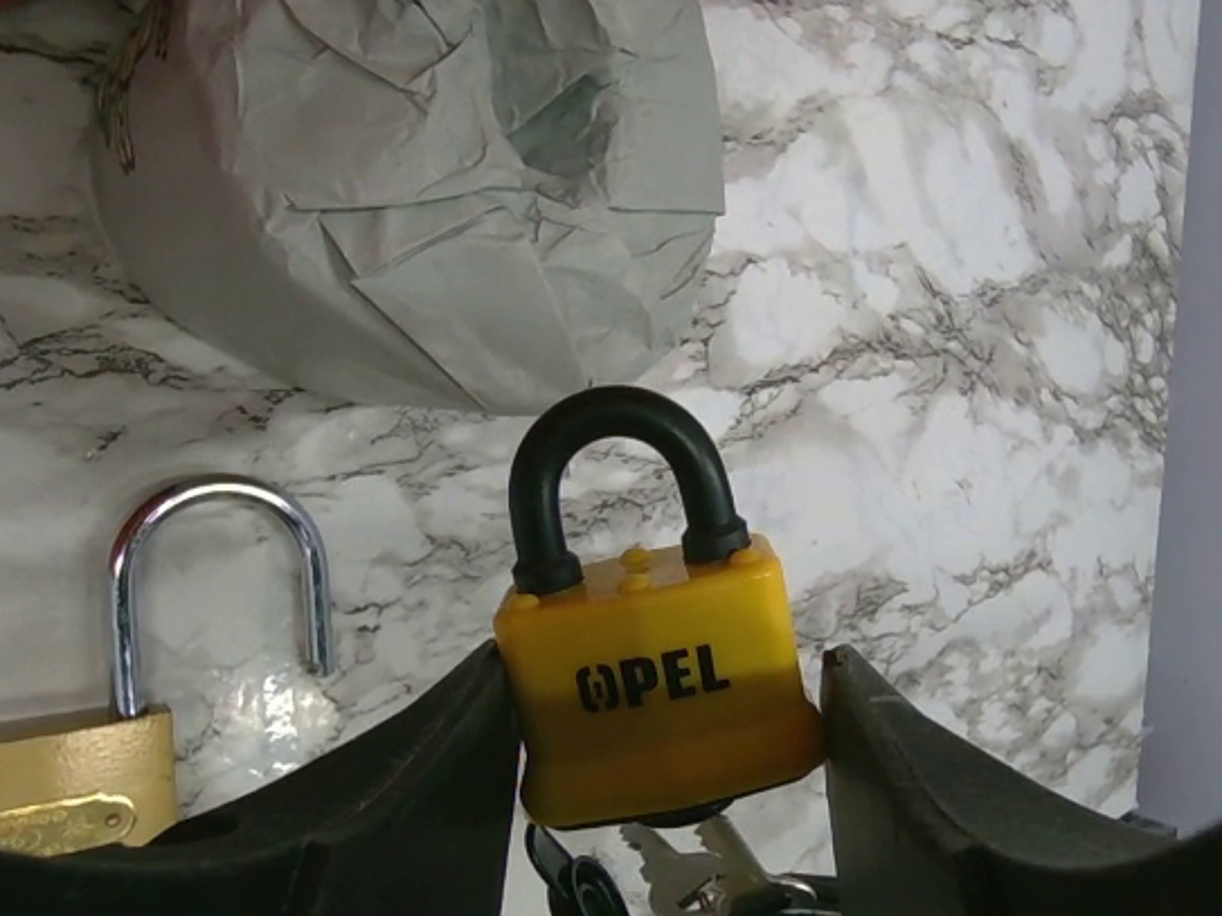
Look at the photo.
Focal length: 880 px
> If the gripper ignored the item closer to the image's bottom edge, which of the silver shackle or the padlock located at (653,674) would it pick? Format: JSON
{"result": "the silver shackle"}
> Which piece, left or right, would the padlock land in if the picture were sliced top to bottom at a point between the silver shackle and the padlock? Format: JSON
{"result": "right"}
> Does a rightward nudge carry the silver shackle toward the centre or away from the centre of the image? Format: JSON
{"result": "toward the centre"}
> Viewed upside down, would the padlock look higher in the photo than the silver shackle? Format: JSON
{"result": "yes"}
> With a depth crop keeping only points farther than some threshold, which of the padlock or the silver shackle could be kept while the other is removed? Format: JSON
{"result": "the silver shackle"}
